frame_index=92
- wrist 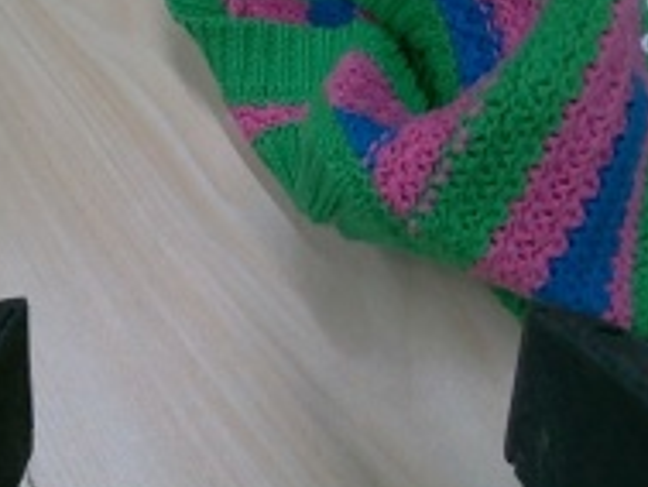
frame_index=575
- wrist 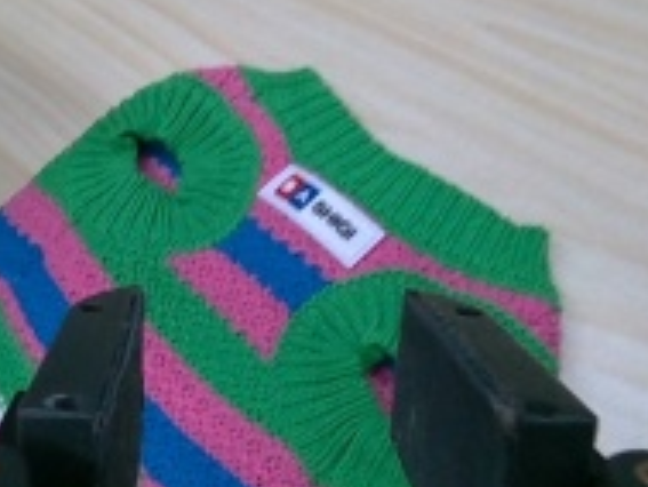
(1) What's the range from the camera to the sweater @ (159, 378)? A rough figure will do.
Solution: 192mm
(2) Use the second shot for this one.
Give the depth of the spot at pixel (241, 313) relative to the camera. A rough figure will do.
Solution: 201mm
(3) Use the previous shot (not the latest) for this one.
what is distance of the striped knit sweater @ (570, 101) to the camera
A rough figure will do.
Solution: 151mm
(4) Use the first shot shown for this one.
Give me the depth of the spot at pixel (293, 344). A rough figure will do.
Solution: 184mm
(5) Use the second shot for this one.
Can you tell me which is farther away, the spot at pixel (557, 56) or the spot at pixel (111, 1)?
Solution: the spot at pixel (111, 1)
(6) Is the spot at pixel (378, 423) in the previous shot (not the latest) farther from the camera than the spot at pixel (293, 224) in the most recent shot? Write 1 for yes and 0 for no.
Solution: 0
